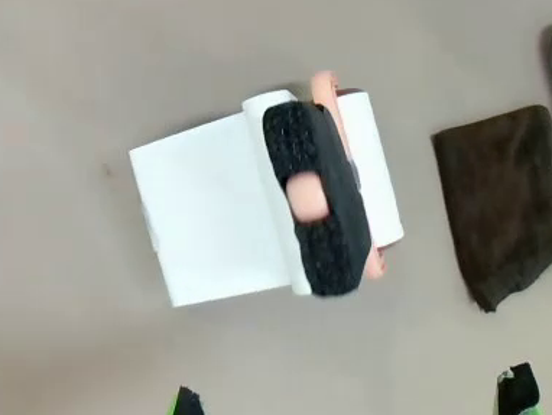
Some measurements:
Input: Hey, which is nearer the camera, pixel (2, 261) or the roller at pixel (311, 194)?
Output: the roller at pixel (311, 194)
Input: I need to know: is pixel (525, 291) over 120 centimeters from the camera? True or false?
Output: false
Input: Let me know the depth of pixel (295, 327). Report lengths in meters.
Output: 0.366 meters
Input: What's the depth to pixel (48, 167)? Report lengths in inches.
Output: 11.8 inches
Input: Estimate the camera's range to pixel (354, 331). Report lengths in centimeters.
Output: 38.7 centimeters
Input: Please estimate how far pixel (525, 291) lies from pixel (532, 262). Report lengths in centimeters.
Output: 3.3 centimeters
